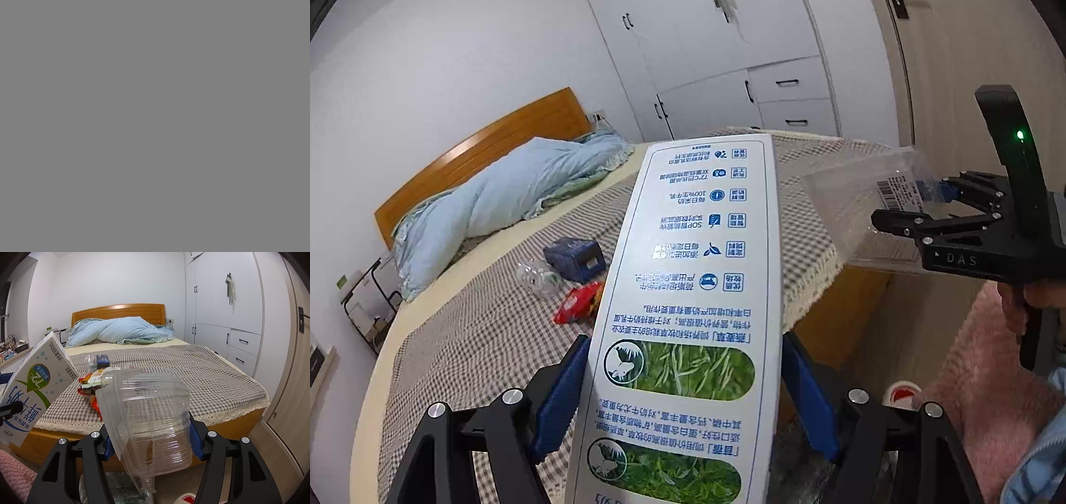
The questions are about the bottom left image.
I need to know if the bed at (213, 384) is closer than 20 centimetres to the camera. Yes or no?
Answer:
No
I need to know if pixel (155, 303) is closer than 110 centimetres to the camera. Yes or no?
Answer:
No
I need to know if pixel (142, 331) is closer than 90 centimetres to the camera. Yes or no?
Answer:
No
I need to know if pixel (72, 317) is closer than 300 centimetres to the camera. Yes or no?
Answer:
Yes
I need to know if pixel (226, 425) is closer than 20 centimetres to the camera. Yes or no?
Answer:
No
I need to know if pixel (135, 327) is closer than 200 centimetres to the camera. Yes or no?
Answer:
Yes
